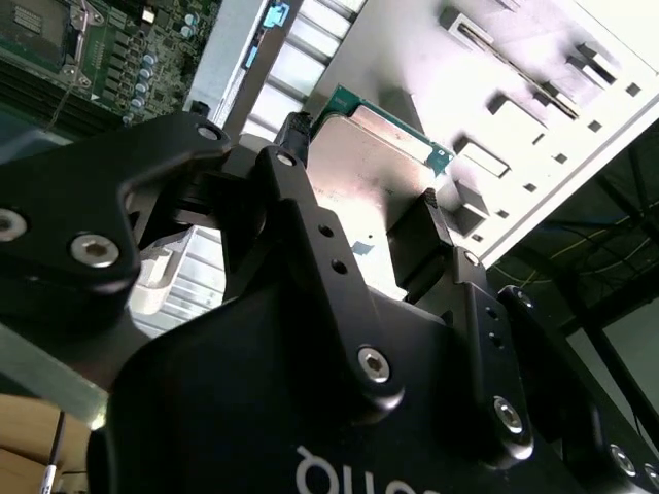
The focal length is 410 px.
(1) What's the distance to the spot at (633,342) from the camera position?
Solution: 124.2cm
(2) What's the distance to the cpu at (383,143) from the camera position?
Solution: 13.6cm
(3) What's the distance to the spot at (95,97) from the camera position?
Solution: 35.3cm
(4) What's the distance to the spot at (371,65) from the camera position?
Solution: 34.8cm
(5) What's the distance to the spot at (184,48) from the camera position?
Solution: 32.8cm
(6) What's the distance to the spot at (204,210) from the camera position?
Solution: 10.8cm
